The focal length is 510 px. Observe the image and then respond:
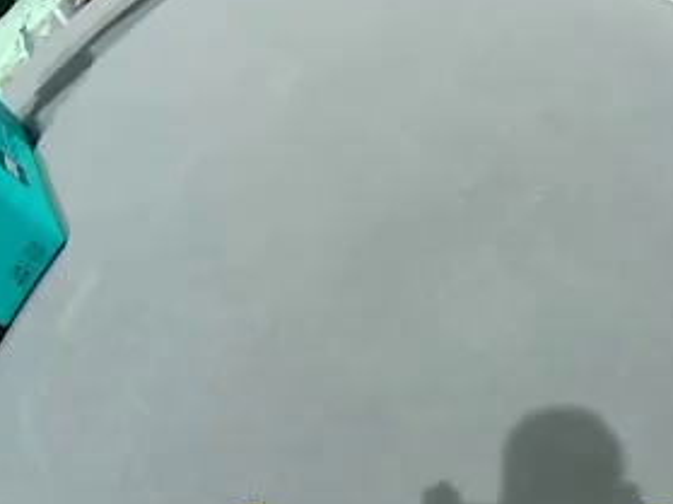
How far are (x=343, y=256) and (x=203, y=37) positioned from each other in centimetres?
40.0

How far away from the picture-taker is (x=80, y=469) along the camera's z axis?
38.0 cm

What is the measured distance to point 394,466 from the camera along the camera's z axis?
11.58 inches

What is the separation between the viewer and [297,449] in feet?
1.052

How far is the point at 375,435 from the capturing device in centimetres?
30.7

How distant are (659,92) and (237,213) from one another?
369mm

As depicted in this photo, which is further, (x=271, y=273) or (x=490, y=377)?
(x=271, y=273)

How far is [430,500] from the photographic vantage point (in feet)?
0.909

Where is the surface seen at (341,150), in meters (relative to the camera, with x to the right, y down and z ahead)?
(0.001, -0.084, 0.423)

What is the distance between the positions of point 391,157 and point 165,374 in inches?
9.69

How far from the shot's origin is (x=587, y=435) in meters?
0.261

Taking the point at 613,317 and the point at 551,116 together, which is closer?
the point at 613,317

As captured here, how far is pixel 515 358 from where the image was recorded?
29.9 cm

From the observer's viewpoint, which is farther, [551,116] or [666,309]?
[551,116]

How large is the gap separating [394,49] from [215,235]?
236 mm

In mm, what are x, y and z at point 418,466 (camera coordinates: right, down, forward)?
(46, 130, 289)

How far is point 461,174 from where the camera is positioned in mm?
374

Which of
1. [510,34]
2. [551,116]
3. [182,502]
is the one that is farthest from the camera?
[510,34]

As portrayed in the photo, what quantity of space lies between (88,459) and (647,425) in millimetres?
434

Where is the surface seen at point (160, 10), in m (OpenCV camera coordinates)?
(-0.291, -0.370, 0.695)

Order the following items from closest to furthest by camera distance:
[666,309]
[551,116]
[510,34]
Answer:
1. [666,309]
2. [551,116]
3. [510,34]

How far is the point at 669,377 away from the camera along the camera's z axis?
0.845 ft

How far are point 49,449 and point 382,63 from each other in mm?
470
